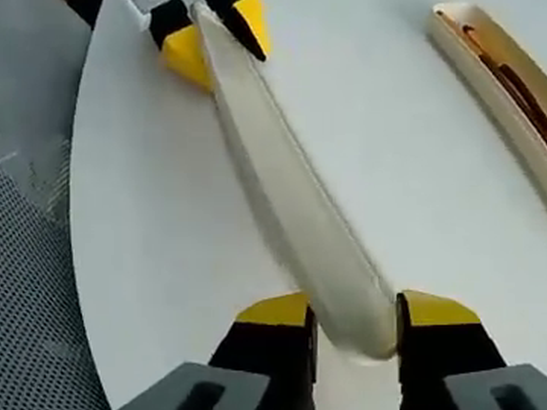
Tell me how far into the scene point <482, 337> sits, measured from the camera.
Around 7.0 cm.
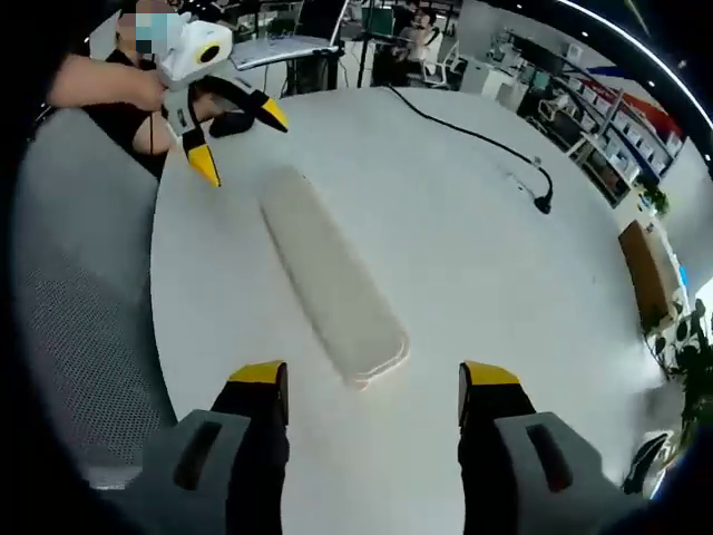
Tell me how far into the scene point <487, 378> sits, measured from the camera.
Around 7.9 cm.
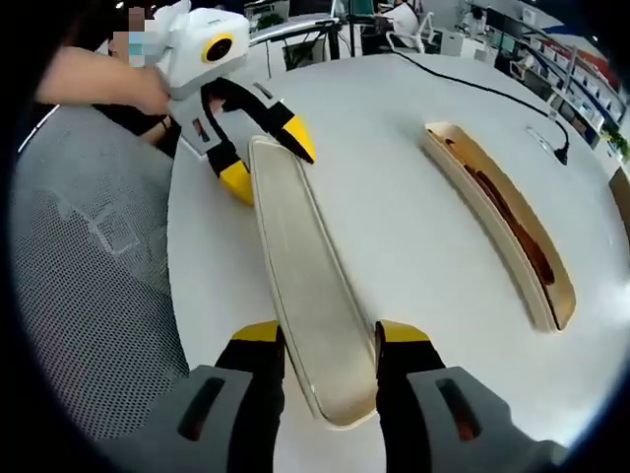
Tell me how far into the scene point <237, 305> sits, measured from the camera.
Around 14.2 cm.
